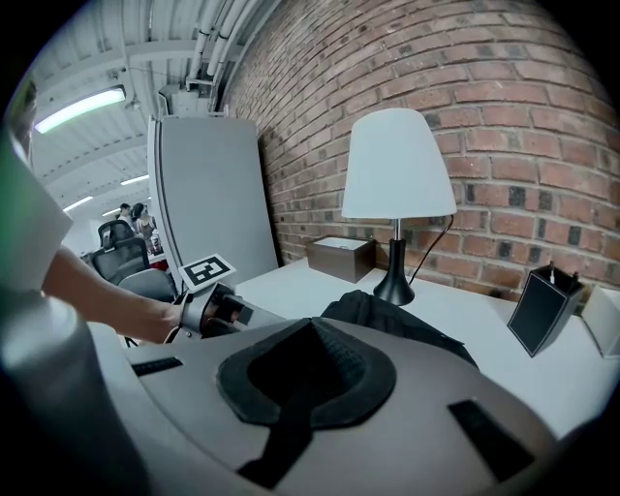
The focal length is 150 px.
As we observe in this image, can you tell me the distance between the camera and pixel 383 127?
6.55 inches

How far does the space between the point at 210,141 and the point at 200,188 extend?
0.775 ft

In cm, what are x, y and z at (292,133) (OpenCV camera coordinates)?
(-8.7, -51.4, 56.4)

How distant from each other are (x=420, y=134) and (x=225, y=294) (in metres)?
0.346

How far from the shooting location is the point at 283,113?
0.562m

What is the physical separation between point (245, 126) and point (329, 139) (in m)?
0.528

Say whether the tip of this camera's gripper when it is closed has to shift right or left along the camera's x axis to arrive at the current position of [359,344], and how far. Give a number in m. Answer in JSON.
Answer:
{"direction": "right", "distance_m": 0.033}

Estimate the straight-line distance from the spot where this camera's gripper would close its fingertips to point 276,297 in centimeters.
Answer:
30.1

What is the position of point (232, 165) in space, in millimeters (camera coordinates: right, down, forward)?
(-395, -406, 623)

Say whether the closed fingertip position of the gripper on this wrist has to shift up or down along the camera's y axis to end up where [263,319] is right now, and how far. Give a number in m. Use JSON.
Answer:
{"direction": "down", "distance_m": 0.027}

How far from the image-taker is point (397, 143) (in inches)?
6.38

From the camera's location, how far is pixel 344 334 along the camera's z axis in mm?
79

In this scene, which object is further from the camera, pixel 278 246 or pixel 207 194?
pixel 278 246

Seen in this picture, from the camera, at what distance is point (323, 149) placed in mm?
477

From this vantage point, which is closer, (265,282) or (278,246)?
(265,282)

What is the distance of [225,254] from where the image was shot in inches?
26.46

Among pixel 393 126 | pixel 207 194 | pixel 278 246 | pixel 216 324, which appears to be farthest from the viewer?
pixel 278 246

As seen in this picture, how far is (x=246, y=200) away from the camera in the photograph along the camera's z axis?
0.706m

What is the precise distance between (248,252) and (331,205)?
0.507 meters

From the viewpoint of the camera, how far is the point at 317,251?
1.530 ft

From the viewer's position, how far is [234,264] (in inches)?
28.05

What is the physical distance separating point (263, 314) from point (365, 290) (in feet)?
0.919

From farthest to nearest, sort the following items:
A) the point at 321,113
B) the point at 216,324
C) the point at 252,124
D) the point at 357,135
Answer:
1. the point at 252,124
2. the point at 321,113
3. the point at 357,135
4. the point at 216,324

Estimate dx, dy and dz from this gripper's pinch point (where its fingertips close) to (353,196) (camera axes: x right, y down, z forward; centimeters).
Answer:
(7.5, -13.6, 12.2)

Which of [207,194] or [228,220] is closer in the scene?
[207,194]

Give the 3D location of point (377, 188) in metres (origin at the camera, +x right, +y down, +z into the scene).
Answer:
(0.093, -0.082, 0.189)

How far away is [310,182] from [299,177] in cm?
7.4
